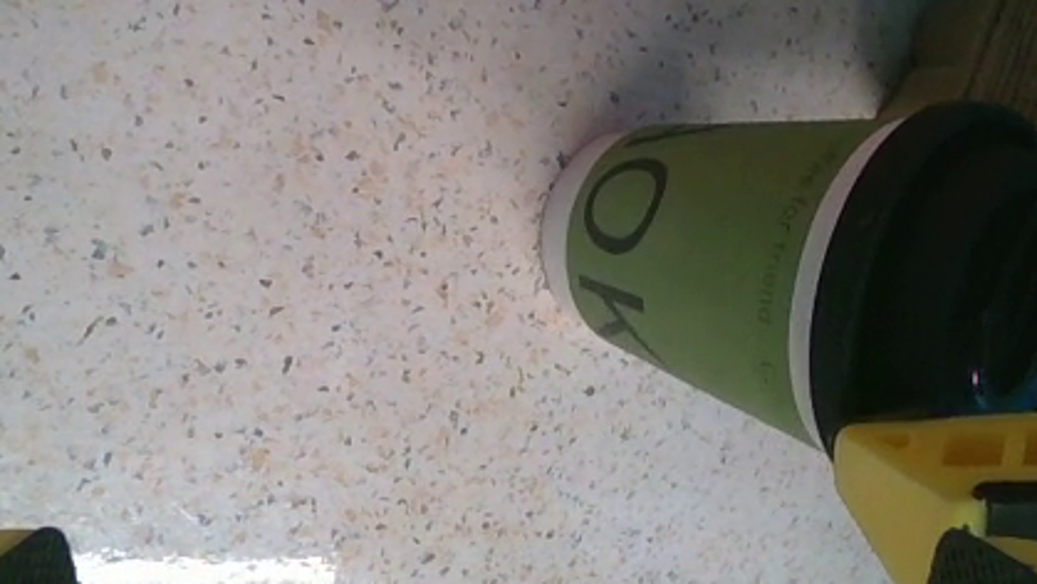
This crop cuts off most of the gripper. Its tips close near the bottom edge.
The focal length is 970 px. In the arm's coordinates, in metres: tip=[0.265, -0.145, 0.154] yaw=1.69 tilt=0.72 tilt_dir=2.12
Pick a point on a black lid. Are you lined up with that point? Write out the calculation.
Black lid: pixel (961, 290)
Spot straight below the gripper: (89, 287)
Gap right in the image ≈ 0.117 m
Gap up in the image ≈ 0.007 m
Image right, in the arm's axes = (cos(yaw), sin(yaw)) = (cos(1.69), sin(1.69)) = (-0.119, 0.993)
Image up, in the arm's axes = (-sin(yaw), cos(yaw)) = (-0.993, -0.119)
Move = gap right × image right + gap up × image up = 0.117 × (-0.119, 0.993) + 0.007 × (-0.993, -0.119) = (-0.021, 0.115) m
Goal = tip + move = (0.265, -0.145) + (-0.021, 0.115) = (0.244, -0.030) m
Distance to move = √((-0.021)² + 0.115²) = 0.117 m
Lined up (within 0.02 m)? 0.117 ≥ 0.02, so no
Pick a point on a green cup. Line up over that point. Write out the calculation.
Green cup: pixel (689, 258)
Spot straight below the gripper: (89, 287)
Gap right in the image ≈ 0.115 m
Gap up in the image ≈ 0.002 m
Image right, in the arm's axes = (cos(yaw), sin(yaw)) = (cos(1.69), sin(1.69)) = (-0.119, 0.993)
Image up, in the arm's axes = (-sin(yaw), cos(yaw)) = (-0.993, -0.119)
Move = gap right × image right + gap up × image up = 0.115 × (-0.119, 0.993) + 0.002 × (-0.993, -0.119) = (-0.016, 0.114) m
Goal = tip + move = (0.265, -0.145) + (-0.016, 0.114) = (0.249, -0.031) m
Distance to move = √((-0.016)² + 0.114²) = 0.115 m
Lined up before the move (within 0.02 m)? 0.115 ≥ 0.02, so no
